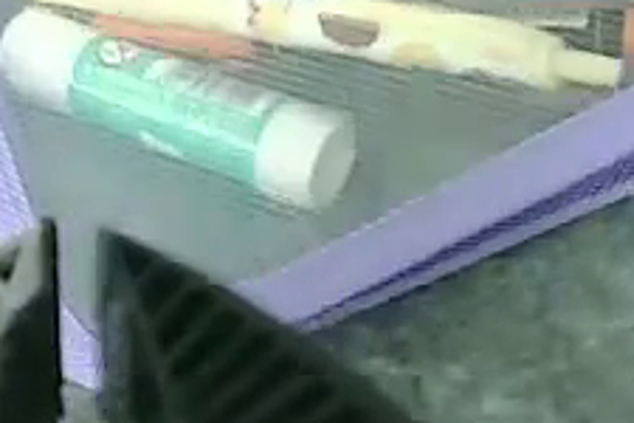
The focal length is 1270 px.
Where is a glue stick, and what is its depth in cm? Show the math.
Location: (193, 114)
Endpoints: (159, 150), (191, 60)
Apparent span = sqrt((191 - 159)^2 + (150 - 60)^2) = 96 px
Physical span ≈ 2.1 cm
Distance = focal length * physical span / apparent span = 1270 * 2.1 / 96 = 27.8 cm
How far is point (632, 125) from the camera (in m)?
0.228
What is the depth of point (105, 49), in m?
0.284
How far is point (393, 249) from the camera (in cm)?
23.4
